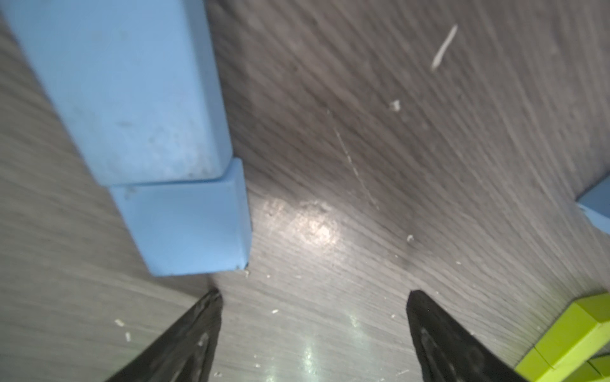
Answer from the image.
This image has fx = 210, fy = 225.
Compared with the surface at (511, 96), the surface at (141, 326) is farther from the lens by three centimetres.
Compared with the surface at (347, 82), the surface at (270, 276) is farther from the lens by three centimetres.
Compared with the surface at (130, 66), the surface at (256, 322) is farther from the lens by seven centimetres.
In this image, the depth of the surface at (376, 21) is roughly five centimetres.
